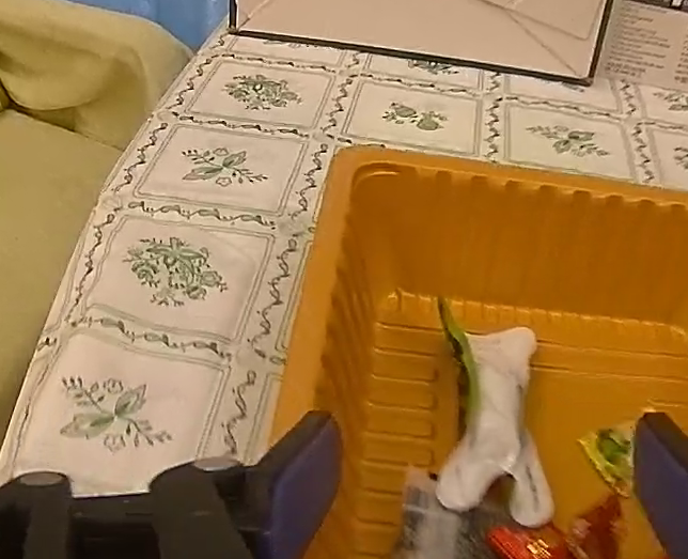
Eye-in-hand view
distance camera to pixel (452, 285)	38.0 cm
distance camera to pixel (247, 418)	32.6 cm
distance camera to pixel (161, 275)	38.1 cm
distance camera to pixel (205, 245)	39.9 cm
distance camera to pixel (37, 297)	84.4 cm
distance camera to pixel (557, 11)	52.1 cm
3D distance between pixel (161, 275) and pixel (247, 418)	9.3 cm
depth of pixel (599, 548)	24.4 cm
